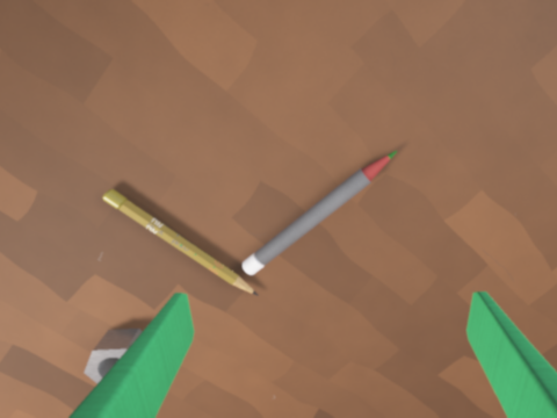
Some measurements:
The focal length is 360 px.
Of the pencil at x=174, y=239 and the pen at x=315, y=215, the manipulator's fingertips sit nearer to the pen.
Of the surface at x=12, y=14 and the surface at x=100, y=217, the manipulator's fingertips sit nearer to the surface at x=100, y=217.
